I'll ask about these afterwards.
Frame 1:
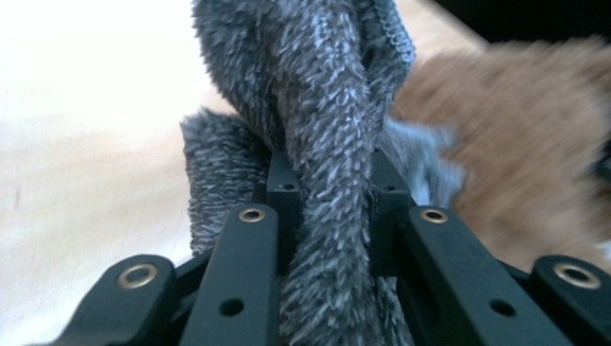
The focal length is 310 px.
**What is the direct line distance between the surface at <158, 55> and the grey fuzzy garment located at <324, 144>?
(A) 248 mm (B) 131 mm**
(A) 248 mm

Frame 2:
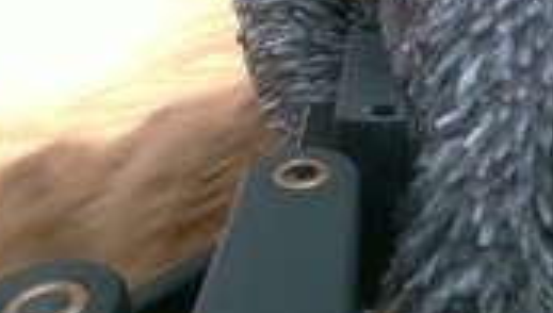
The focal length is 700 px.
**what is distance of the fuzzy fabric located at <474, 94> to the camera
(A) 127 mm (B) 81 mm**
(B) 81 mm

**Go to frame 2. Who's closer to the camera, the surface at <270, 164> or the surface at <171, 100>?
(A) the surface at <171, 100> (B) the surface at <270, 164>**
(B) the surface at <270, 164>

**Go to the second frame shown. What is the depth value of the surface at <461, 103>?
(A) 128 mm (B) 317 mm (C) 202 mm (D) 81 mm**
(D) 81 mm

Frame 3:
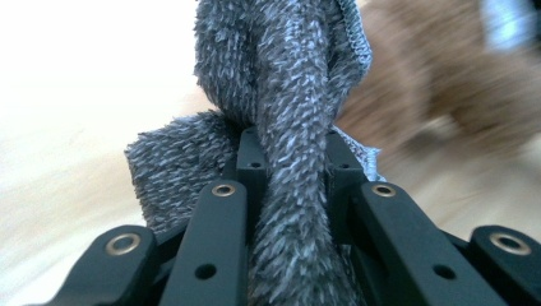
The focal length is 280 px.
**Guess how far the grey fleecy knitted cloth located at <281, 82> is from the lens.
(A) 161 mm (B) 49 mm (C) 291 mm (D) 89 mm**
(D) 89 mm

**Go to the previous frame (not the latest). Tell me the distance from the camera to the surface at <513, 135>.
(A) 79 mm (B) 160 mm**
(A) 79 mm

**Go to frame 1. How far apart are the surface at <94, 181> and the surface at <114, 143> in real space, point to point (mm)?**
31 mm.

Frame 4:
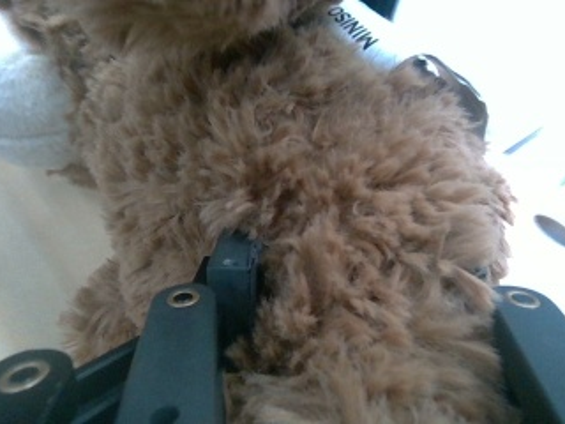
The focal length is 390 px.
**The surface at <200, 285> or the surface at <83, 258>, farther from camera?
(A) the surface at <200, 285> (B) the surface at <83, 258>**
(B) the surface at <83, 258>

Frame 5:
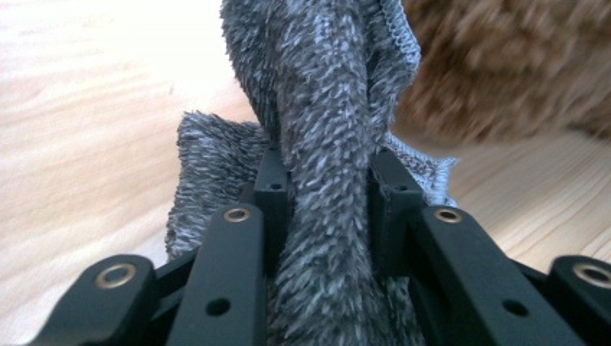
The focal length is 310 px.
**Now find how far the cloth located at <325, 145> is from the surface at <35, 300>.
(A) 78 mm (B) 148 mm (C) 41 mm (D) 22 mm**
(B) 148 mm

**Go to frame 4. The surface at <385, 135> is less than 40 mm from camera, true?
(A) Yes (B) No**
(B) No

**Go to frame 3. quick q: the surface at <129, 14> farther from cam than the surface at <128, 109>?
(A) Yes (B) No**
(A) Yes

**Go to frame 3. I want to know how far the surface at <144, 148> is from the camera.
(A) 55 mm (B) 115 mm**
(B) 115 mm

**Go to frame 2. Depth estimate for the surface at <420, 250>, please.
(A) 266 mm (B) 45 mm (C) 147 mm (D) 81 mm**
(D) 81 mm

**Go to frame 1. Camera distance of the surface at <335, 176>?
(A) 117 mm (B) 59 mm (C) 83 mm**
(C) 83 mm

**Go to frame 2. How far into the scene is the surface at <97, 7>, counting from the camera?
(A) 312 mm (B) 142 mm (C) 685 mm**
(A) 312 mm

